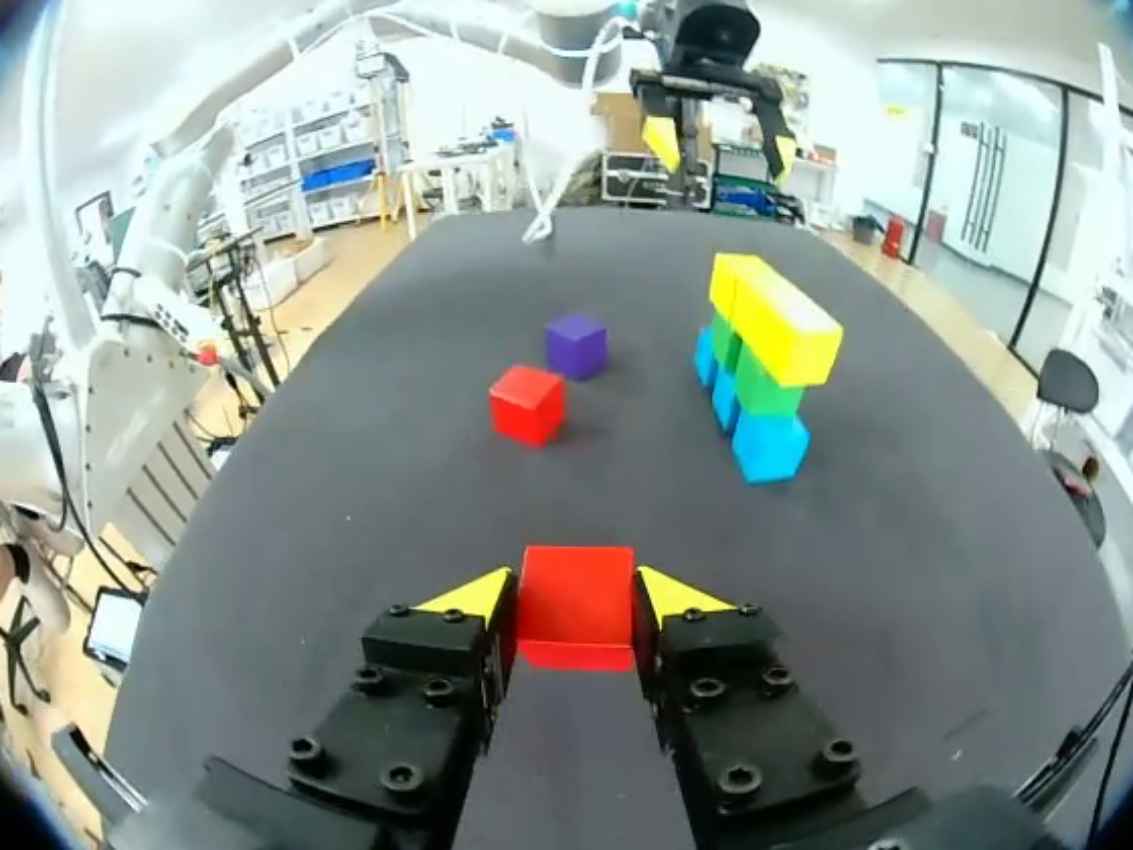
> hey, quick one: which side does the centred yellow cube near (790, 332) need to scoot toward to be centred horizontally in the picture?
left
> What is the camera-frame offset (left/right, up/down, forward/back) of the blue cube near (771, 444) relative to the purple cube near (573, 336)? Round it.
10cm to the right, 7cm down, 6cm back
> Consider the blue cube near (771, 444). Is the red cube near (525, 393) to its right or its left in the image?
left
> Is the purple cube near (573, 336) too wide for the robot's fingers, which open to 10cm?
no
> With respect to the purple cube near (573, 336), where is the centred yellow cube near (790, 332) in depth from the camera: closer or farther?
closer
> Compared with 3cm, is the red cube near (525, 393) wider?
yes
